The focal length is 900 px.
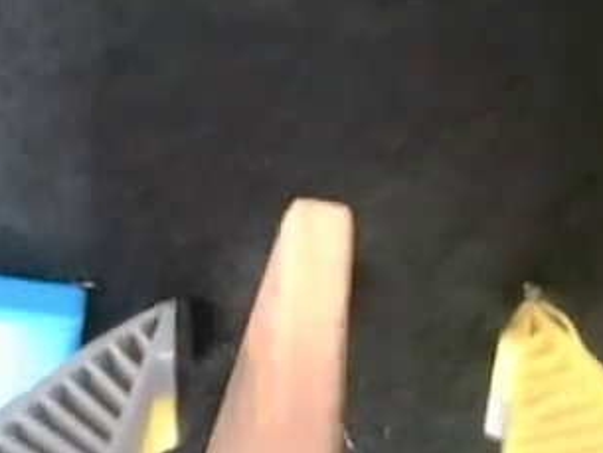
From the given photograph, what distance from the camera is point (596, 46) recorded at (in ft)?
0.328

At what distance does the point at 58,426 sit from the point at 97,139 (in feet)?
0.104

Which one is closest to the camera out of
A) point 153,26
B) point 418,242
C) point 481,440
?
point 153,26

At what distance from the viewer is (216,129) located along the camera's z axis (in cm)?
10.0

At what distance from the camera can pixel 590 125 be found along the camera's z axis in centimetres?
10.6

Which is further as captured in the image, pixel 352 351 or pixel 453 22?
pixel 352 351

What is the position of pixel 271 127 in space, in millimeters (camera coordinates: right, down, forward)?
(-3, -11, 100)

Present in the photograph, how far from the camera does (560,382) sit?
0.108 metres

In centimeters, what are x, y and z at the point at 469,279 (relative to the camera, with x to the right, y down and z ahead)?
(2.1, 0.7, 11.7)

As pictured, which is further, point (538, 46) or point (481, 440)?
point (481, 440)

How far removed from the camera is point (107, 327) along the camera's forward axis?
11.4 centimetres

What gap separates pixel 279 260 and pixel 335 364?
0.015 metres

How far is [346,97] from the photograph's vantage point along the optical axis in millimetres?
99

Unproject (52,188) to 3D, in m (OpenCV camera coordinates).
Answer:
(-0.029, -0.004, 0.101)

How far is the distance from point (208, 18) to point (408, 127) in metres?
0.026

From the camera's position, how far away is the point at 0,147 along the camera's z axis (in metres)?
0.097

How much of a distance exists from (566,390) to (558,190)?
23 mm

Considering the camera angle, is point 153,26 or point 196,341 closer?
point 153,26

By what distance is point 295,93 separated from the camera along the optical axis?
0.098 meters

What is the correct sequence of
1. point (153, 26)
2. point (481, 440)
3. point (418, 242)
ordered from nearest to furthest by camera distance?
point (153, 26) < point (418, 242) < point (481, 440)

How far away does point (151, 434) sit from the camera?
106 mm
